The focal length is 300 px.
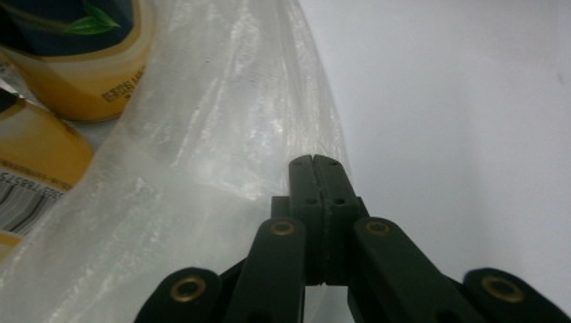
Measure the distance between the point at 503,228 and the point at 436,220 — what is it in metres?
0.03

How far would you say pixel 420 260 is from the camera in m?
0.06

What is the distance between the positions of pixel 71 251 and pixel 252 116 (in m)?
0.09

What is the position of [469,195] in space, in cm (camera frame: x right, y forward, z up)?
(7.7, 12.3, -1.4)

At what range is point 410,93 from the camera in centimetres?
14.2

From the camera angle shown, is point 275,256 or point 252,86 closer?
point 275,256

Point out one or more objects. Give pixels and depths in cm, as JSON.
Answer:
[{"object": "bag", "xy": [201, 135], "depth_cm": 13.2}]

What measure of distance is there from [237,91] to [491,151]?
0.395 feet

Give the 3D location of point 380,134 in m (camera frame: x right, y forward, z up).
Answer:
(0.043, 0.134, 0.012)

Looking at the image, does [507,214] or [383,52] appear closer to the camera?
[507,214]

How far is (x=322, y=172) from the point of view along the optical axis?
9.5 centimetres

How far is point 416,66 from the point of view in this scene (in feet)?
0.49

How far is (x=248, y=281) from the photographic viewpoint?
0.186 feet

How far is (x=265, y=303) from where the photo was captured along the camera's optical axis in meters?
0.05

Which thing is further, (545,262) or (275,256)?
(545,262)

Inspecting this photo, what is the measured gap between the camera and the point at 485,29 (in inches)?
6.18

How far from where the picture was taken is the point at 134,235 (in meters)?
0.10

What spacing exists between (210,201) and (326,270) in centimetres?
5.4
